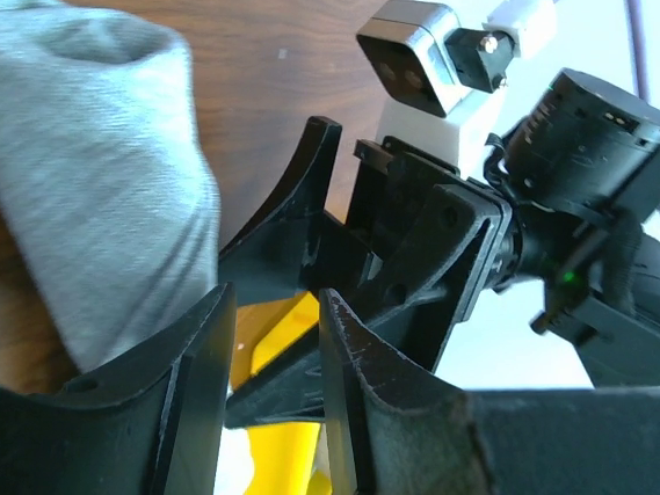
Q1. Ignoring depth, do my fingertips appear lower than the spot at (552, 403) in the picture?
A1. no

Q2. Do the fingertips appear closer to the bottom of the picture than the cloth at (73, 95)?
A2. yes

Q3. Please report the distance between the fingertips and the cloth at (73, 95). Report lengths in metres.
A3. about 0.082 m

